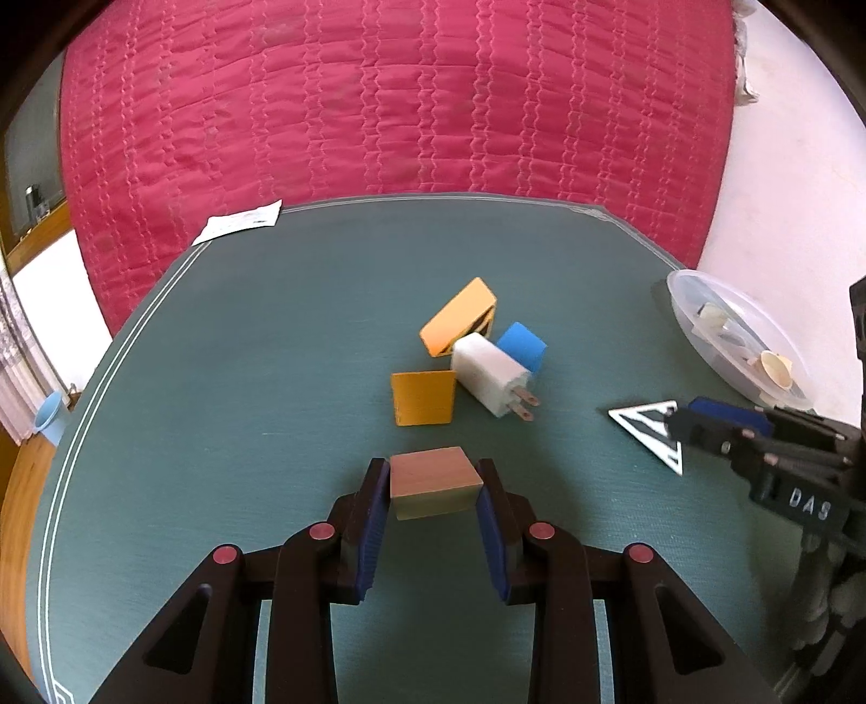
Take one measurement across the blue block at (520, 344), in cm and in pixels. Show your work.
Actual span ≈ 2.9 cm
Opposite edges: (505, 332), (541, 360)
Apparent span = sqrt((541 - 505)^2 + (360 - 332)^2) = 46 px
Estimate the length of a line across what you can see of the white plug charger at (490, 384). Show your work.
Actual span ≈ 3.0 cm
Opposite edges: (478, 400), (510, 358)
Apparent span = sqrt((510 - 478)^2 + (400 - 358)^2) = 53 px
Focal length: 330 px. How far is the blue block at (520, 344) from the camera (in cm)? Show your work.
Distance = focal length * actual span / apparent span = 330 * 2.9 / 46 = 20.8 cm
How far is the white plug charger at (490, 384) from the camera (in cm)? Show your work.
Distance = focal length * actual span / apparent span = 330 * 3.0 / 53 = 18.7 cm
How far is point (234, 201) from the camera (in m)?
0.469
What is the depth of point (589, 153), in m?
0.531
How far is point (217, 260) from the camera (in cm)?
34.3
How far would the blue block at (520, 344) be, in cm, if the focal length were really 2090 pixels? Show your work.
Distance = focal length * actual span / apparent span = 2090 * 2.9 / 46 = 131.8 cm
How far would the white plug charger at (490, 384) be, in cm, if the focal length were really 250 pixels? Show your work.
Distance = focal length * actual span / apparent span = 250 * 3.0 / 53 = 14.2 cm
